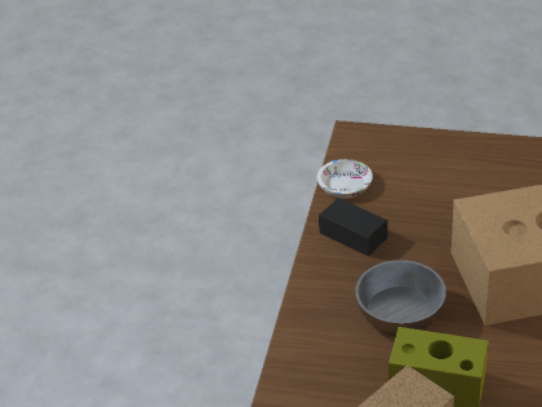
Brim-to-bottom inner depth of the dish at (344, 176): 0.4in
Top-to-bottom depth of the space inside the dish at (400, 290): 1.0in
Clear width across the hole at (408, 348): 0.5in
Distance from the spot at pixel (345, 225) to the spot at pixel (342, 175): 4.5in
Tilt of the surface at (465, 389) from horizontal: 90°
